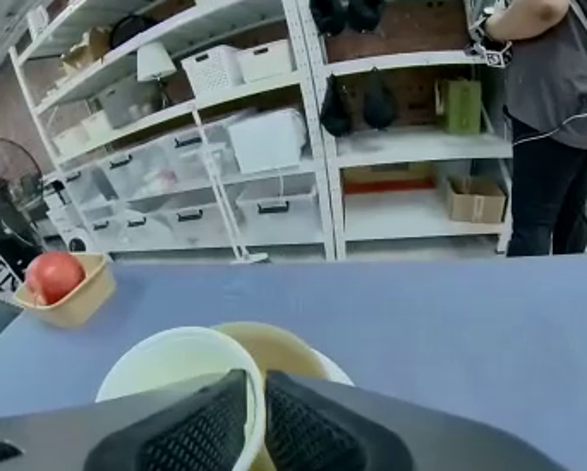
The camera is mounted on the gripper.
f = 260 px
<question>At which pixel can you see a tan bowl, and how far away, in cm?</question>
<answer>x=301, y=354, 14.3 cm</answer>
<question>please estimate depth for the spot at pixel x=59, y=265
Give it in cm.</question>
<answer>24.3 cm</answer>
